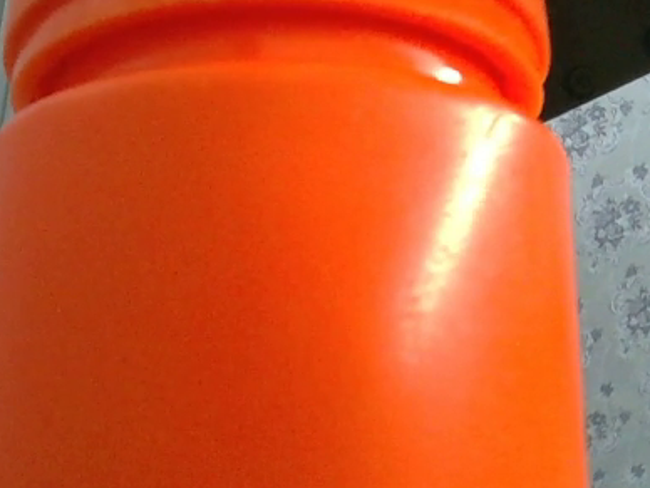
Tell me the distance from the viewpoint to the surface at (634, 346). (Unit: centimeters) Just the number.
62.5

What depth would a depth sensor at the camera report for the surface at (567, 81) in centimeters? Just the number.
12.9

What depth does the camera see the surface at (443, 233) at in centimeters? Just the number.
5.1

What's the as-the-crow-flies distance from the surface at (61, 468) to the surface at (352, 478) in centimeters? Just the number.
2.2

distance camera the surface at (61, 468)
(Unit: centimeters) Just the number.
4.7

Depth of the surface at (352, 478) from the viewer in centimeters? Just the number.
4.6

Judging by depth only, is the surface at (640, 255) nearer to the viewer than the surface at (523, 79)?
no

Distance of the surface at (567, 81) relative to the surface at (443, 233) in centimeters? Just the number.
9.1

